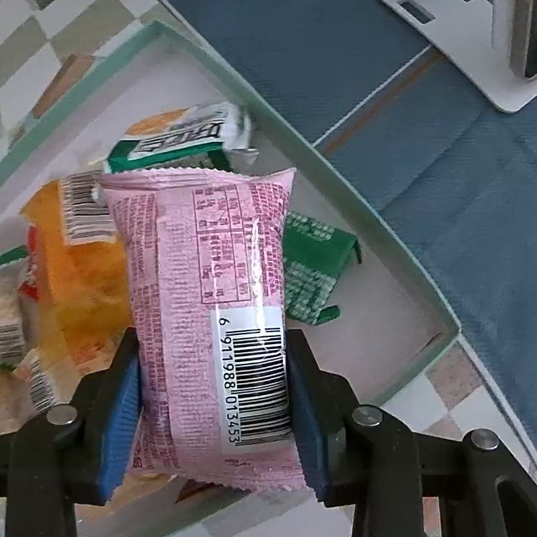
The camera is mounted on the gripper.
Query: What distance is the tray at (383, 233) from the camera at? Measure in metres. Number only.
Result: 0.151
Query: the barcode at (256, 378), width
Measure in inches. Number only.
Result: 0.7
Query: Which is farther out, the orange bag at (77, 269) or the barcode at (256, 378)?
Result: orange bag
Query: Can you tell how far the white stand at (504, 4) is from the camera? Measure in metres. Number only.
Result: 0.123
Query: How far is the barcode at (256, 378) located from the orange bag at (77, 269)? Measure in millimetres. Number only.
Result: 97
